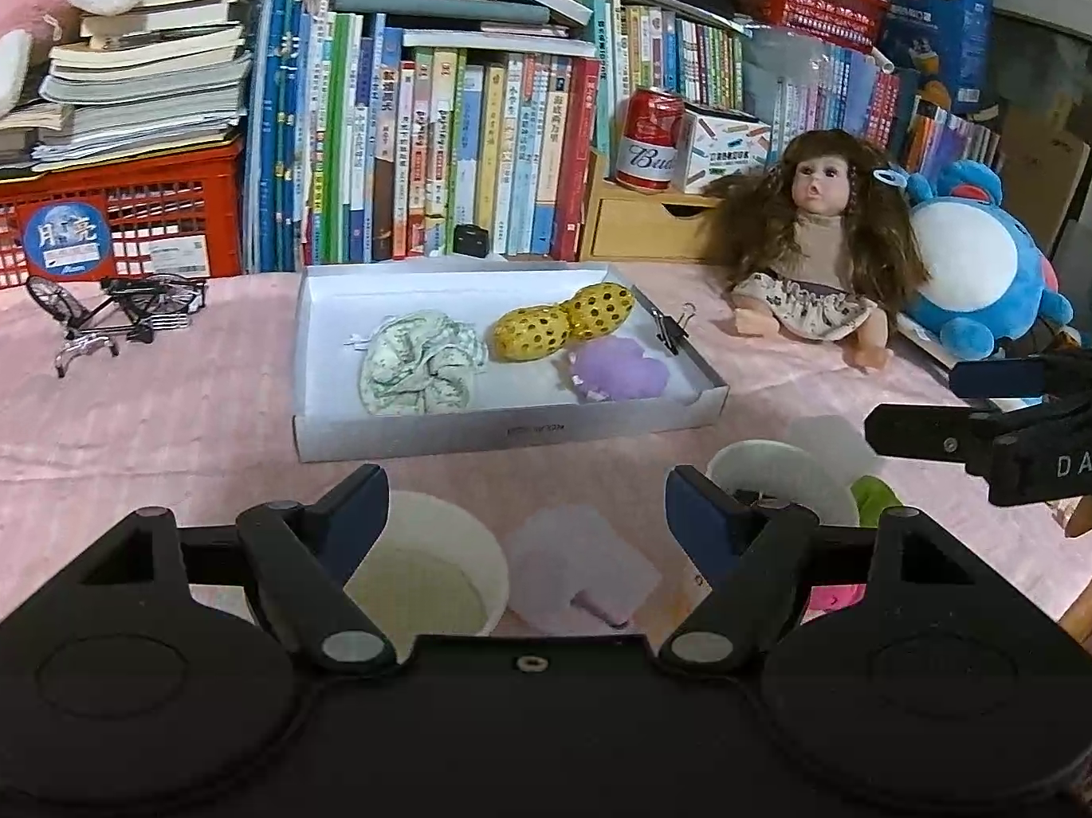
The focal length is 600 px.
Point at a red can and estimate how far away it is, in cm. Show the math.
Position in the image: (652, 128)
Endpoints: (621, 135), (676, 146)
Apparent size = sqrt((676 - 621)^2 + (146 - 135)^2) = 56 px
Actual size: about 6.2 cm
Distance from the camera = focal length * actual size / apparent size = 600 * 6.2 / 56 = 66.4 cm
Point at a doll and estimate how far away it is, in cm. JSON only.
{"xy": [815, 240], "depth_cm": 57.7}
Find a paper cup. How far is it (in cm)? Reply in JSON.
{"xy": [435, 567], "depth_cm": 21.3}
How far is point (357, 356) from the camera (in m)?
0.449
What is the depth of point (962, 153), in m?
0.724
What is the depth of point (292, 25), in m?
0.453
